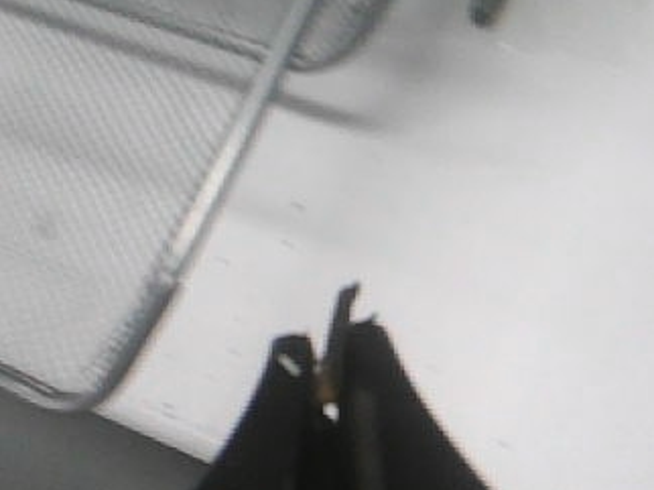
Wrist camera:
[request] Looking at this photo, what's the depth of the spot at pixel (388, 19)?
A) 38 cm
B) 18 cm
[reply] A
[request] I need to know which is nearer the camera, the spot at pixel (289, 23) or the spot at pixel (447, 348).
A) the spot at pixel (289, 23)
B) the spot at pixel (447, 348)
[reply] A
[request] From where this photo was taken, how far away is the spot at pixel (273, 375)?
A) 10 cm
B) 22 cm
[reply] A
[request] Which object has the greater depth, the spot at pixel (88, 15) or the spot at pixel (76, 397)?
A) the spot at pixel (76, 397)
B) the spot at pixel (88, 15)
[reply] B
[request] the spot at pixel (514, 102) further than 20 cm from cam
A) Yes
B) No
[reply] A
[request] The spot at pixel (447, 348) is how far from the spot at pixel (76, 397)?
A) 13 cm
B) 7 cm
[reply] A
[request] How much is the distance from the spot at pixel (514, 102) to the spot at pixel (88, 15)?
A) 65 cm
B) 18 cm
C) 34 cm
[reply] B
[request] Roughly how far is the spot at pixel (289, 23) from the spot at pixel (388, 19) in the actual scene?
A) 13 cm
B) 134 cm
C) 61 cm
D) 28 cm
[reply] A
